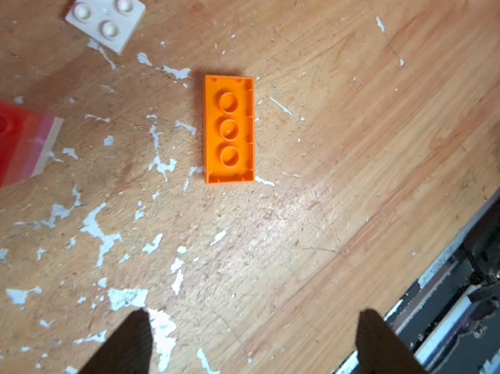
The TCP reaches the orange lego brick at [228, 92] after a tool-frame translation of 0.6 inches to the left, 0.9 inches up and 5.2 inches forward.
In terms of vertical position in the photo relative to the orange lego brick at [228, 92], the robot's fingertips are further down.
